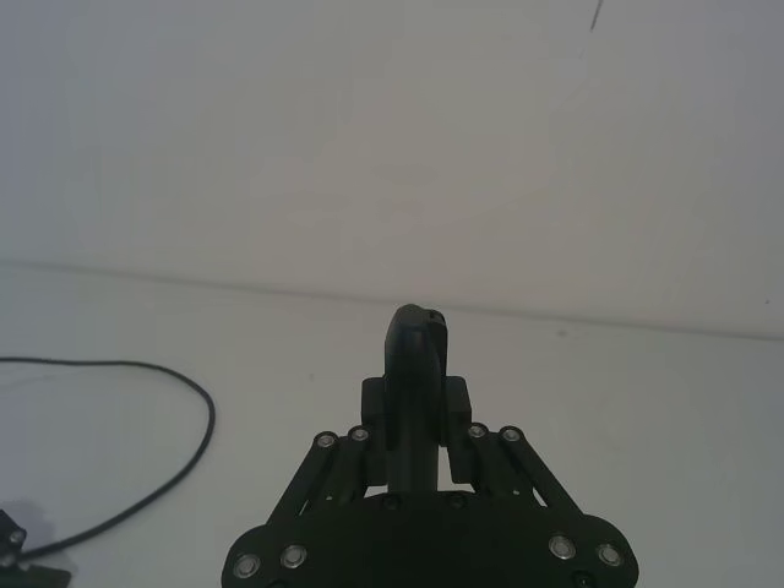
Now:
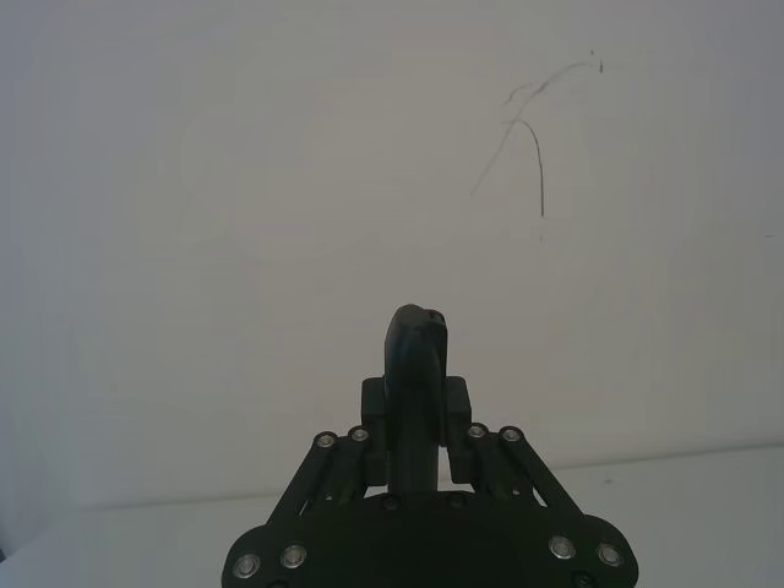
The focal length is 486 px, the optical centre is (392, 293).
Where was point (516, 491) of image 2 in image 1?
on the gripper
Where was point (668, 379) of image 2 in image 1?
[653, 248]
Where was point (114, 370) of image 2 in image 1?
[47, 99]
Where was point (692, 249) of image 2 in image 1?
[738, 109]
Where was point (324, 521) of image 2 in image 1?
on the gripper
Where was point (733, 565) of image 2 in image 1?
[665, 414]
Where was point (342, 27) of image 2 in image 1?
out of view
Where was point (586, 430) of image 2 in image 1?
[554, 282]
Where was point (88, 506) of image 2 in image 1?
[4, 255]
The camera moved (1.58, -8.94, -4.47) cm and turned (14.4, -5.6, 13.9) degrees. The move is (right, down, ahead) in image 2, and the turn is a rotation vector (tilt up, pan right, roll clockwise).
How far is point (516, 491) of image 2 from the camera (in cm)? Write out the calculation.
Match in image 1: it moves with the camera, so can't triangulate
Depth ≈ 12.4 cm
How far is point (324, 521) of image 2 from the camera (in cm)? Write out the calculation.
Match in image 1: it moves with the camera, so can't triangulate
Depth ≈ 10.7 cm
